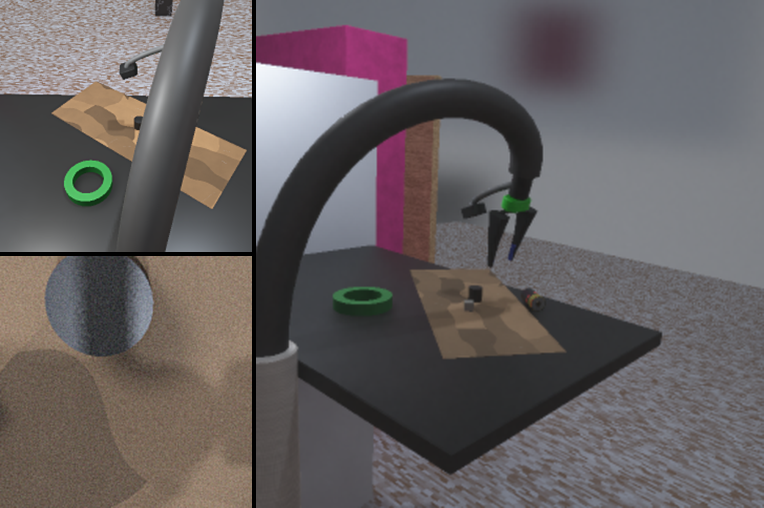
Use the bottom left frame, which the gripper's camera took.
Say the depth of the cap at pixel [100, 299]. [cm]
14.9 centimetres
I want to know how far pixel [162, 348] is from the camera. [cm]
18.4 centimetres
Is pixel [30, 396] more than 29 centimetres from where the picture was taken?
no
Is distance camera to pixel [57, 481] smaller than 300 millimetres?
yes
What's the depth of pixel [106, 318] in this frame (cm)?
15.1 centimetres
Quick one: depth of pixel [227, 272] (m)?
0.176 metres
